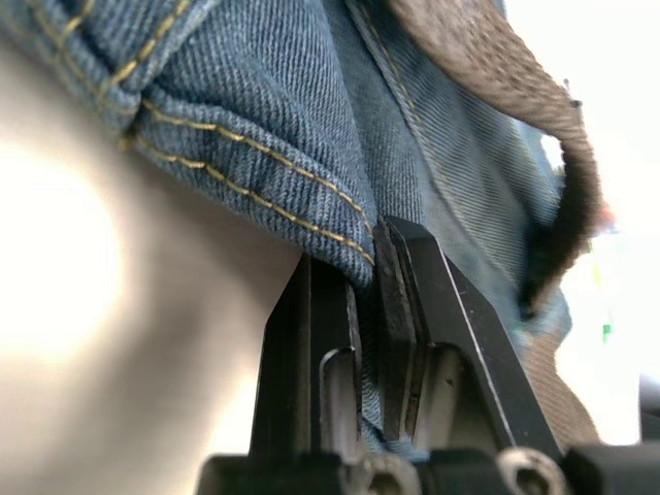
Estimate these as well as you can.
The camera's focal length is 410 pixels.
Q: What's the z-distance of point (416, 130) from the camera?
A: 11.8 cm
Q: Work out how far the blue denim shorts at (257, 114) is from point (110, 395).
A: 6.0 cm
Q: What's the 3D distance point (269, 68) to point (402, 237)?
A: 3.9 cm
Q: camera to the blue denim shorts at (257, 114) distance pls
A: 6.5 cm
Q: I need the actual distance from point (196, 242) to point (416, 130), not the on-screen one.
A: 7.1 cm
